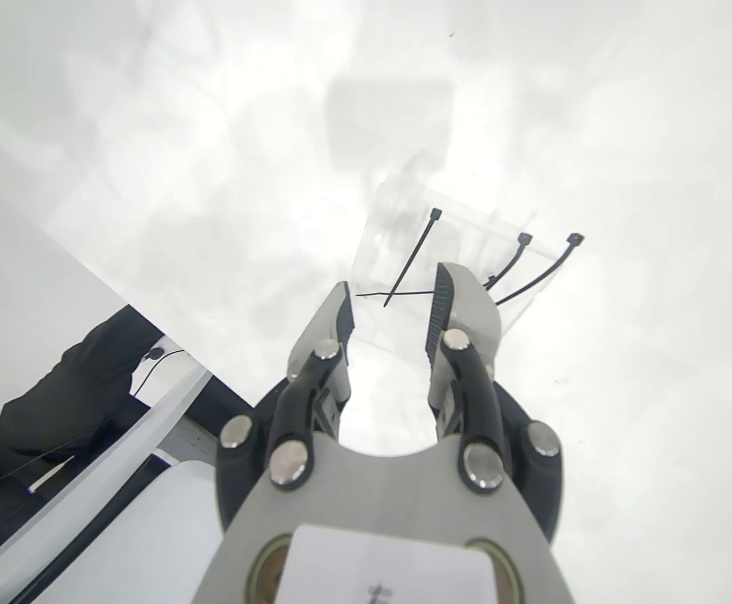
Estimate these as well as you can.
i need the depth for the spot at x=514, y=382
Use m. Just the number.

0.203

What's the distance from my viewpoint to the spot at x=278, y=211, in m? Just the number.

0.172

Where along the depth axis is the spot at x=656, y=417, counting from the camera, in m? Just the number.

0.192

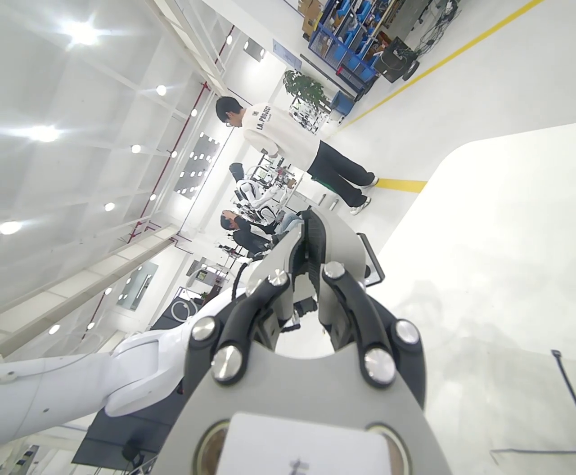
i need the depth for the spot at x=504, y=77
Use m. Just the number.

1.311

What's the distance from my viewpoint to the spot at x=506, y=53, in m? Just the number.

1.405

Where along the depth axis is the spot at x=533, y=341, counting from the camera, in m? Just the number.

0.201

